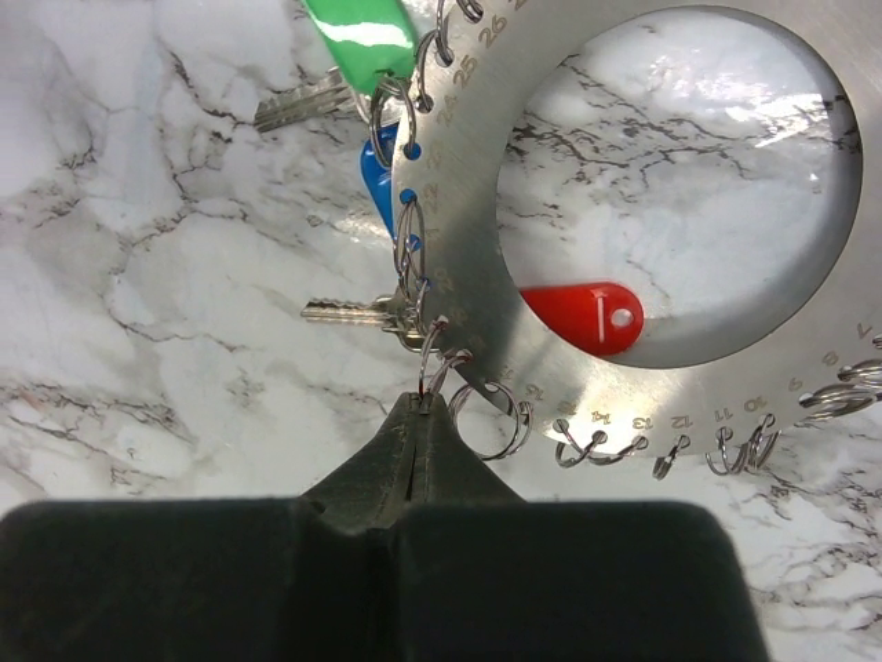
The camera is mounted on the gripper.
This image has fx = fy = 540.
Question: From the camera's spot, on which side of the green-tagged key located at (368, 35) should I tell someone to look for the red-headed key located at (598, 316), left or right?
Answer: right

Question: During a right-to-left gripper sweep in the camera's view, is the red-headed key located at (598, 316) reached after or before the gripper's present spot?
Answer: before

Question: With pixel rows counted downward from the top edge, which has the smaller row number, the green-tagged key located at (368, 35) or the red-headed key located at (598, 316)?
Answer: the green-tagged key

